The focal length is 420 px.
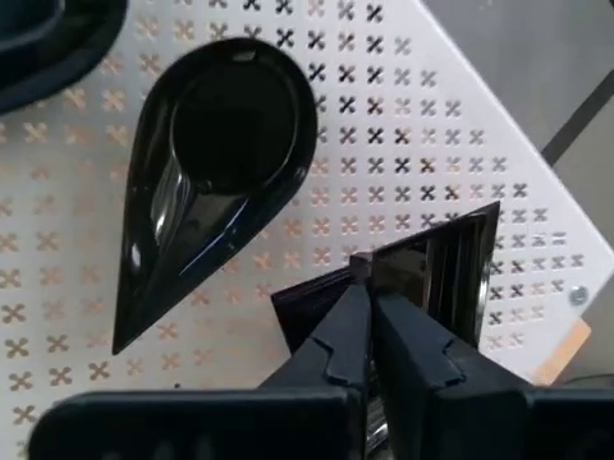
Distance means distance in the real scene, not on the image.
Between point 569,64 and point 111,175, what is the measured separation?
5.299 ft

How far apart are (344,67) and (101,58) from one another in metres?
0.081

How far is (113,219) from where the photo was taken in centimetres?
14.1

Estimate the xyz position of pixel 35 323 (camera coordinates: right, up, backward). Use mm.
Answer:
(-89, -31, -140)

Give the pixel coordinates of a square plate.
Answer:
(454, 261)

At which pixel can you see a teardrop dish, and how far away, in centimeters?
(219, 173), 13.2 centimeters

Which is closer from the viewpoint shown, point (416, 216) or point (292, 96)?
point (292, 96)

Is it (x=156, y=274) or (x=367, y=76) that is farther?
(x=367, y=76)

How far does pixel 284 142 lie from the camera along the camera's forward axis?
136 millimetres

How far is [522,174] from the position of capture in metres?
0.175

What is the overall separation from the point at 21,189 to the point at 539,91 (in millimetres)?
1508

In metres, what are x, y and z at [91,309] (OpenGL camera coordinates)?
(-0.072, -0.027, -0.143)

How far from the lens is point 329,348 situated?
2.71 inches

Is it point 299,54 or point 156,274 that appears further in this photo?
point 299,54

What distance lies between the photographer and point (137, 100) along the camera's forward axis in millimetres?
139

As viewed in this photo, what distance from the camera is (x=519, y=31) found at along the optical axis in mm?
1267

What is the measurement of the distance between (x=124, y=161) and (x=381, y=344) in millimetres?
104

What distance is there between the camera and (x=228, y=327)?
0.154 meters

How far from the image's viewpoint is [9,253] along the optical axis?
0.136 m
